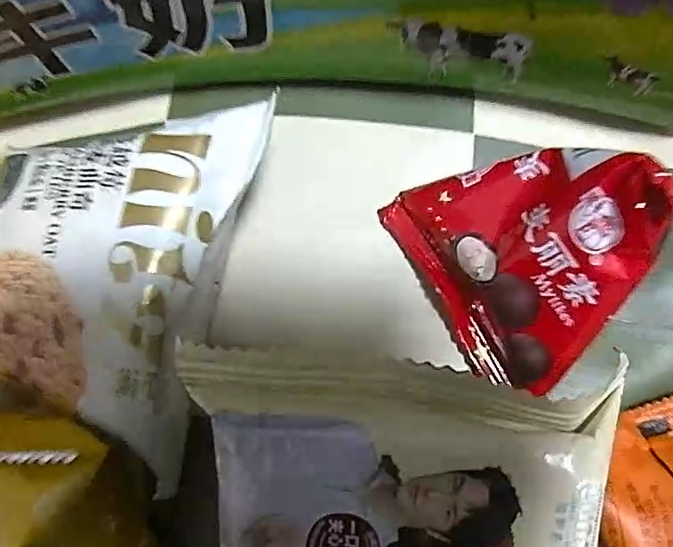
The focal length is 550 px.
By my estimate, the surface at (563, 523) is 0.075 m from the camera.
The vector from the surface at (441, 492) to the surface at (420, 172) has a length of 0.084 m.
The nearer to the camera, of the surface at (228, 513) and the surface at (376, 327), is the surface at (228, 513).
In camera coordinates, the surface at (300, 163) has a depth of 0.139 m.
The surface at (420, 172) is at a depth of 0.137 m.
Depth-wise, of the surface at (256, 290) and the surface at (441, 492), the nearer is the surface at (441, 492).
As the crow flies, the surface at (300, 163) to the surface at (228, 513) is 0.089 m.
